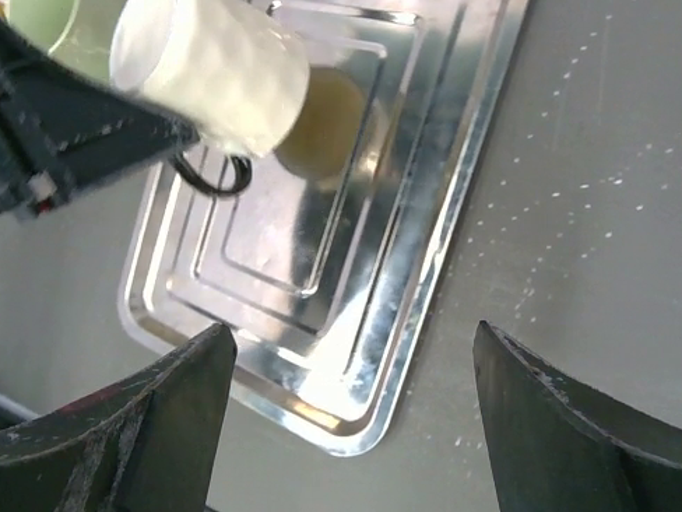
Sliding the mug at (207, 55) straight sideways out of the frame, which way is the longer trip, right or left?
=> right
From the camera's view, which side of the mug at (207, 55), left or right, is farther from the gripper?
=> left
